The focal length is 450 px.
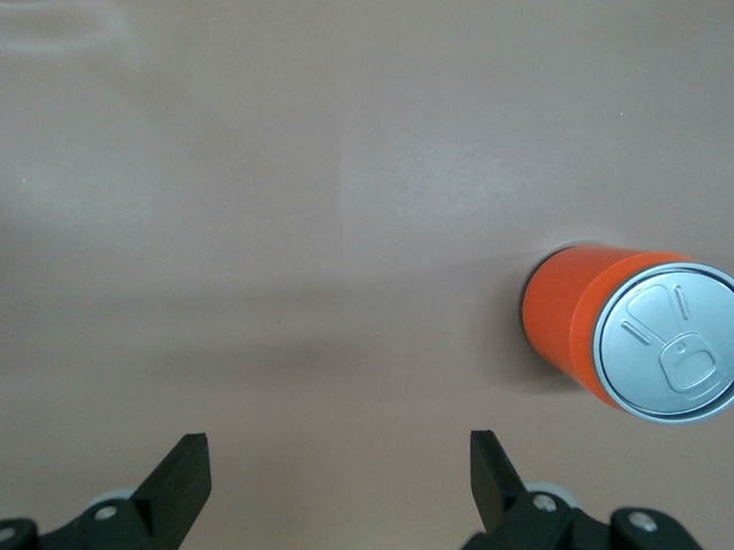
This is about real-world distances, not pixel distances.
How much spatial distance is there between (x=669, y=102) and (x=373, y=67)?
0.40 meters

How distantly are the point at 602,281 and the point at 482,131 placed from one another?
266 millimetres

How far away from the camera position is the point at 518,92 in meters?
0.60

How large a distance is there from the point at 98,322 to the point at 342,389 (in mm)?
377

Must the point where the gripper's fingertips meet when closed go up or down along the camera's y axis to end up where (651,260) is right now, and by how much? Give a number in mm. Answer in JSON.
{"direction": "up", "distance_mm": 76}

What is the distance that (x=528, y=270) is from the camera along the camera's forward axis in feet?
2.06

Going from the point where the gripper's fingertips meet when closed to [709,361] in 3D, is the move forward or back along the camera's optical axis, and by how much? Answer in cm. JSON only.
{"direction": "forward", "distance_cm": 27.4}

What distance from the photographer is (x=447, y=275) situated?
0.63 metres

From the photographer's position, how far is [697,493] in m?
0.67

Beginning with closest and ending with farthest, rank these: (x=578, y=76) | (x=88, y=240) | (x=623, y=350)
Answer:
1. (x=623, y=350)
2. (x=578, y=76)
3. (x=88, y=240)

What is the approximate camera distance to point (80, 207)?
2.079ft

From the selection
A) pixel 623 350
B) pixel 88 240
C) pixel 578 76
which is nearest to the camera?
pixel 623 350

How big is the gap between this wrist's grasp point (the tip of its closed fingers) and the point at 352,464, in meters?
0.56

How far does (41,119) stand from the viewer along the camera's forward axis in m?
0.62

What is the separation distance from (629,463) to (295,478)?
1.661ft

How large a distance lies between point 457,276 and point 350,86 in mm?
301

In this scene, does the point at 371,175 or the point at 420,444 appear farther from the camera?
the point at 420,444

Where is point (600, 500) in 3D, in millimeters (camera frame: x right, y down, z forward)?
(352, 341, 671)

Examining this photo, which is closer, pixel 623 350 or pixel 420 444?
pixel 623 350

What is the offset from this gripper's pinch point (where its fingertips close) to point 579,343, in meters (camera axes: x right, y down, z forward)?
(0.229, 0.009, 0.296)

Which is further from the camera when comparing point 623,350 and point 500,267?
point 500,267

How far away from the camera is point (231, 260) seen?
0.64 metres

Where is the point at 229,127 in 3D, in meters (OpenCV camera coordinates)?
(-0.194, -0.207, 0.613)

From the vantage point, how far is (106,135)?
0.62 m

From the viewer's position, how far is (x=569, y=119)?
0.60m

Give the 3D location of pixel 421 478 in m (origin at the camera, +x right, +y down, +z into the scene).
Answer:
(0.079, 0.308, 0.675)

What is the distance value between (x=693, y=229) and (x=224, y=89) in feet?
2.23
